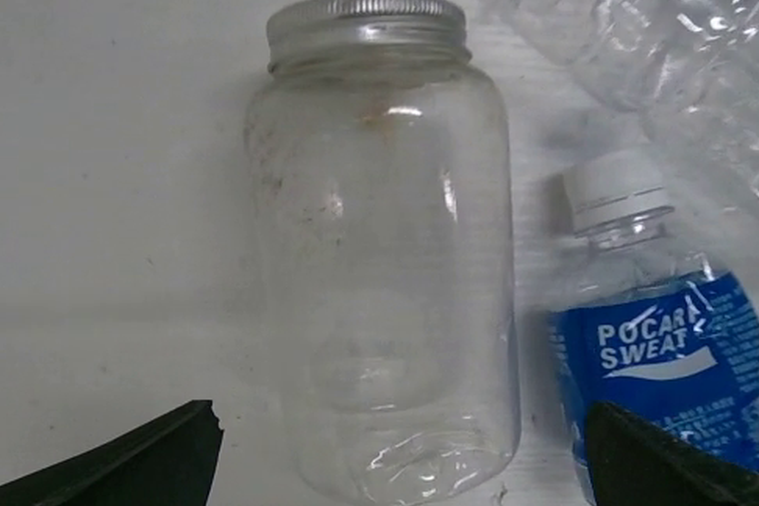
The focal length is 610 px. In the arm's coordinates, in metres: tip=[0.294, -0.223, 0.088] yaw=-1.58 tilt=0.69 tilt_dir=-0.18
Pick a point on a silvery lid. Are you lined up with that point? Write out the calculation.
Silvery lid: pixel (392, 17)
Going straight down, the gripper lands at: (379, 348)
Error right in the picture ≈ 0.001 m
Error up in the picture ≈ 0.094 m
Picture right, in the arm's axes = (cos(yaw), sin(yaw)) = (cos(-1.58), sin(-1.58)) = (-0.009, -1.000)
Picture up, in the arm's axes = (-sin(yaw), cos(yaw)) = (1.000, -0.009)
Move = error right × picture right + error up × picture up = 0.001 × (-0.009, -1.000) + 0.094 × (1.000, -0.009) = (0.094, -0.002) m
Goal = tip + move = (0.294, -0.223) + (0.094, -0.002) = (0.388, -0.225) m
Distance to move = √(0.094² + (-0.002)²) = 0.094 m
Lined up (within 0.02 m)? 0.094 ≥ 0.02, so no
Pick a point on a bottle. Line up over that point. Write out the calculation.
Bottle: pixel (378, 133)
Going straight down, the gripper lands at: (379, 348)
Error right in the picture ≈ 0.000 m
Error up in the picture ≈ 0.074 m
Picture right, in the arm's axes = (cos(yaw), sin(yaw)) = (cos(-1.58), sin(-1.58)) = (-0.009, -1.000)
Picture up, in the arm's axes = (-sin(yaw), cos(yaw)) = (1.000, -0.009)
Move = error right × picture right + error up × picture up = 0.000 × (-0.009, -1.000) + 0.074 × (1.000, -0.009) = (0.074, -0.001) m
Goal = tip + move = (0.294, -0.223) + (0.074, -0.001) = (0.368, -0.224) m
Distance to move = √(0.074² + (-0.001)²) = 0.074 m
Already lined up (within 0.02 m)? 0.074 ≥ 0.02, so no
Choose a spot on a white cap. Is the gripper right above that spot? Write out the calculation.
White cap: pixel (622, 185)
Going straight down, the gripper lands at: (379, 348)
Error right in the picture ≈ 0.075 m
Error up in the picture ≈ 0.056 m
Picture right, in the arm's axes = (cos(yaw), sin(yaw)) = (cos(-1.58), sin(-1.58)) = (-0.009, -1.000)
Picture up, in the arm's axes = (-sin(yaw), cos(yaw)) = (1.000, -0.009)
Move = error right × picture right + error up × picture up = 0.075 × (-0.009, -1.000) + 0.056 × (1.000, -0.009) = (0.055, -0.076) m
Goal = tip + move = (0.294, -0.223) + (0.055, -0.076) = (0.349, -0.299) m
Distance to move = √(0.055² + (-0.076)²) = 0.094 m
Lined up (within 0.02 m)? 0.094 ≥ 0.02, so no
